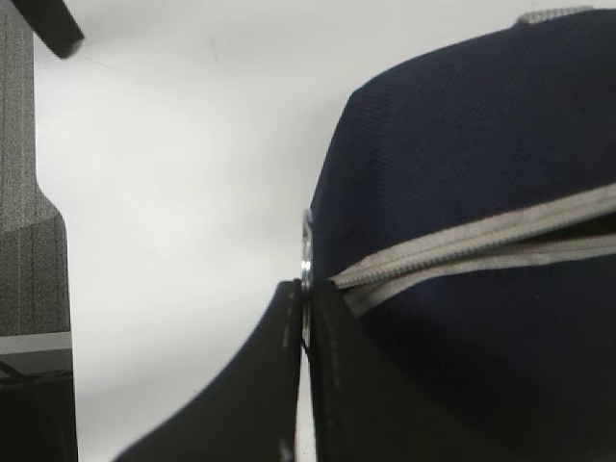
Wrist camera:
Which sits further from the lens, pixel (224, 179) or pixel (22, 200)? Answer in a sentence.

Pixel (22, 200) is more distant.

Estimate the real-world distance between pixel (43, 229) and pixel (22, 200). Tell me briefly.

roughly 13.0 cm

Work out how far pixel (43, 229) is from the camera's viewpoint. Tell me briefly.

Roughly 134.0 cm from the viewpoint.

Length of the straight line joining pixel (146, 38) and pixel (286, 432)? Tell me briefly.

Looks like 49.7 cm.

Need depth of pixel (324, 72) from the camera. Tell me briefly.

Around 43.4 cm.

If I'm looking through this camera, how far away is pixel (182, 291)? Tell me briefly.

36.5 cm, roughly.

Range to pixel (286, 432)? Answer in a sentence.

Pixel (286, 432) sits about 6.1 cm away.

